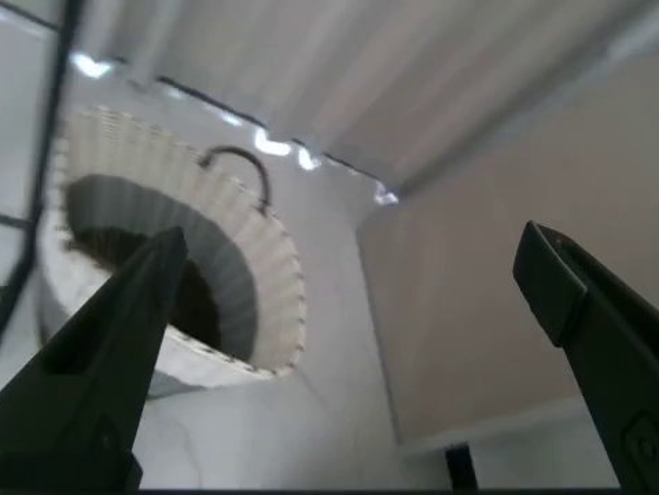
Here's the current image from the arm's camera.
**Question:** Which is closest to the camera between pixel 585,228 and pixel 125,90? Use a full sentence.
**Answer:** In the comparison between pixel 585,228 and pixel 125,90, the closer to the camera is pixel 585,228.

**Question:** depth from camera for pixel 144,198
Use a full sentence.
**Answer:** From the lens, pixel 144,198 is about 870 millimeters away.

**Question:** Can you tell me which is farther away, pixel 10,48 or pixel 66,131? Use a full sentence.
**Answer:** Between pixel 66,131 and pixel 10,48, the one that lies farther from the camera is pixel 10,48.

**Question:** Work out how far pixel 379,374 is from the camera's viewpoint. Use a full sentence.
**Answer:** The estimated depth of pixel 379,374 from the camera is 1455 millimeters.

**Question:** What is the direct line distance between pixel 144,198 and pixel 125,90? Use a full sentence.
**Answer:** The direct distance between pixel 144,198 and pixel 125,90 works out to 684 millimeters.

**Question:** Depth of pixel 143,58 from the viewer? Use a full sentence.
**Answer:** Along the camera's viewing axis, pixel 143,58 is 1312 millimeters out.

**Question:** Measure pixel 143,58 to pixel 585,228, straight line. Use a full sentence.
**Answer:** Measured point to point, pixel 143,58 and pixel 585,228 are 1335 millimeters apart.

